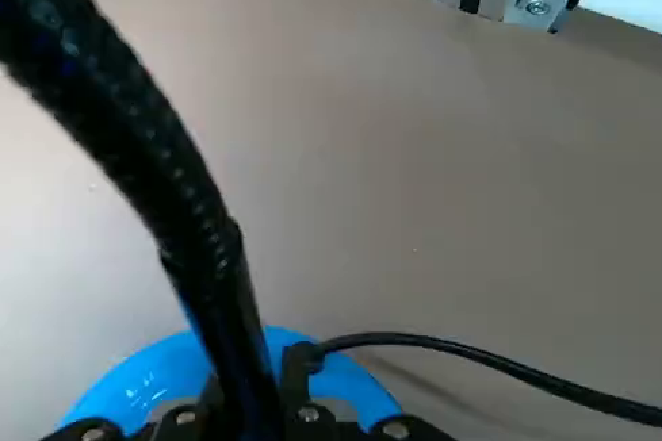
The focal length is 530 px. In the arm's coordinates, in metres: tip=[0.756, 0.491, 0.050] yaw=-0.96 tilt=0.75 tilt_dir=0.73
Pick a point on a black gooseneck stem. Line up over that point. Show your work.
Black gooseneck stem: at (117, 117)
Where the gripper would land: (265, 369)
Error right in the image ≈ 0.005 m (as if seen from straight overhead; perspective puts the point's pixel left of the landing spot)
Error up in the image ≈ -0.011 m (as if seen from straight overhead; perspective puts the point's pixel above the landing spot)
Image right, in the arm's axes = (cos(yaw), sin(yaw)) = (cos(-0.96), sin(-0.96)) = (0.574, -0.819)
Image up, in the arm's axes = (-sin(yaw), cos(yaw)) = (0.819, 0.574)
Move = error right * image right + error up * image up = 0.005 * (0.574, -0.819) + (-0.011) * (0.819, 0.574) = (-0.006, -0.010) m
Target = tip + move = (0.756, 0.491) + (-0.006, -0.010) = (0.750, 0.481) m
Length of the move = sqrt((-0.006)^2 + (-0.010)^2) = 0.012 m
Lined up before the move (within 0.02 m)? 0.012 < 0.02, so yes
